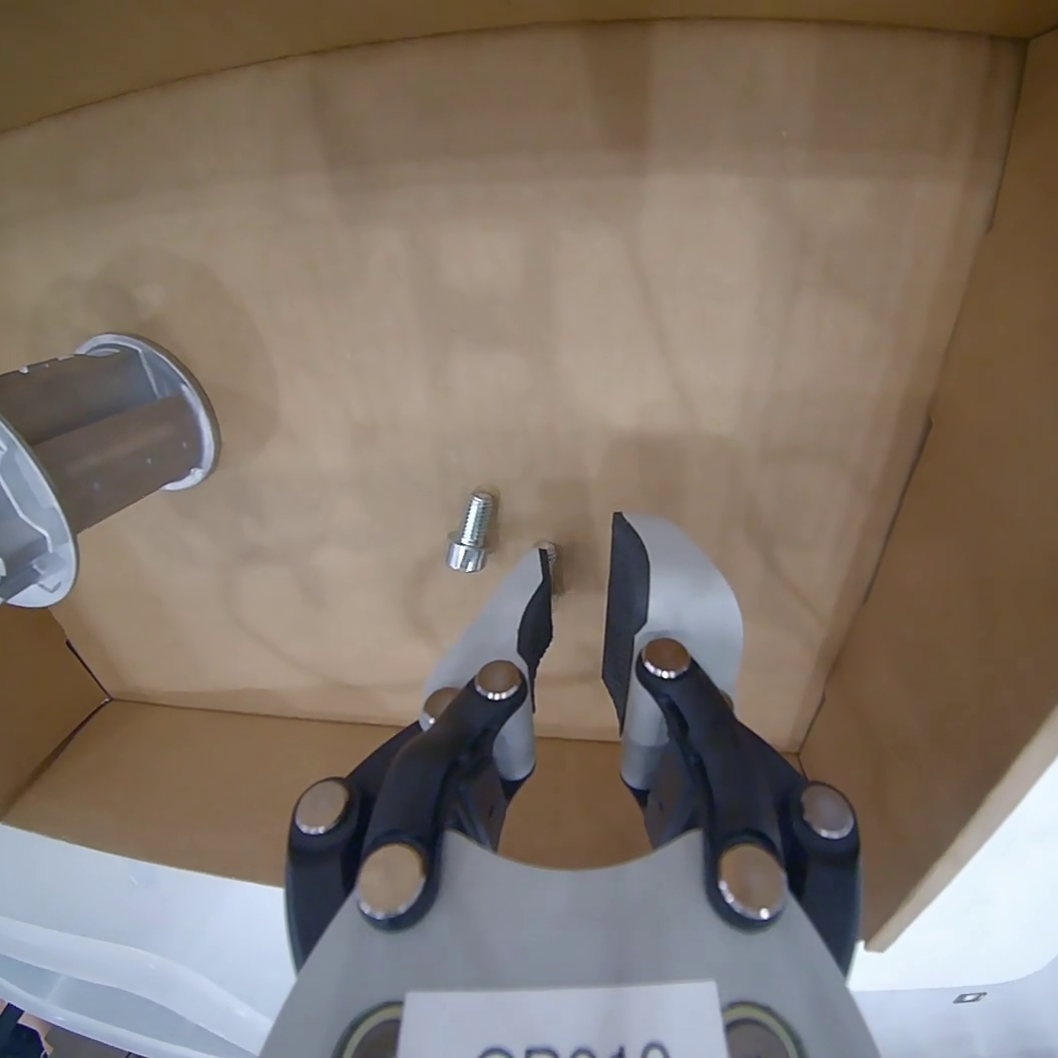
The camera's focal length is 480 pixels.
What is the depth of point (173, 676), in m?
0.20
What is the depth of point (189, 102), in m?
0.10
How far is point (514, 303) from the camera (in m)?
0.12
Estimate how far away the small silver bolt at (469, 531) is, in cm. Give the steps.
Real size ≈ 2.4 cm
Endpoints: (464, 571), (476, 490)
Size in the image = √((476 − 464)² + (571 − 490)²) = 82 px
Distance = focal length × real size ÷ size in the image = 480 × 2.4 ÷ 82 = 14.0 cm
